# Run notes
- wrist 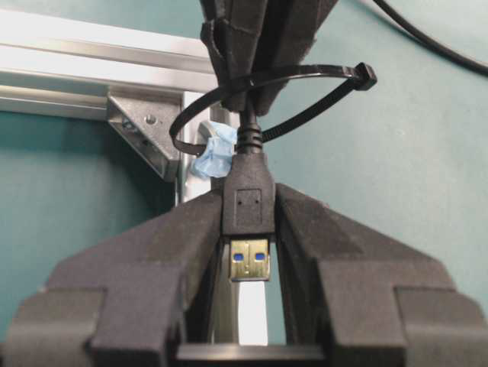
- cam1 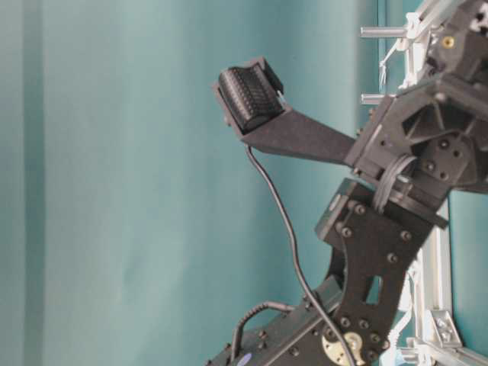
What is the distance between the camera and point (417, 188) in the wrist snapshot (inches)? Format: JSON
{"result_in": 9.7}
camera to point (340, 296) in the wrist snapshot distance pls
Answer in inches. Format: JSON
{"result_in": 2.9}
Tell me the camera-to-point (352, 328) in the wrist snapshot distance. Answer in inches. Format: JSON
{"result_in": 2.6}
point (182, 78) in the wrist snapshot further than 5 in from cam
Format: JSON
{"result": true}
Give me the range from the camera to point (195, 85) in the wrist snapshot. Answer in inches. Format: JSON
{"result_in": 8.0}
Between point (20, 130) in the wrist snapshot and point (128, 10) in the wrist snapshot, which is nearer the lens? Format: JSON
{"result": "point (20, 130) in the wrist snapshot"}
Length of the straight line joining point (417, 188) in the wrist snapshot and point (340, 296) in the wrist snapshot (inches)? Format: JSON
{"result_in": 7.5}
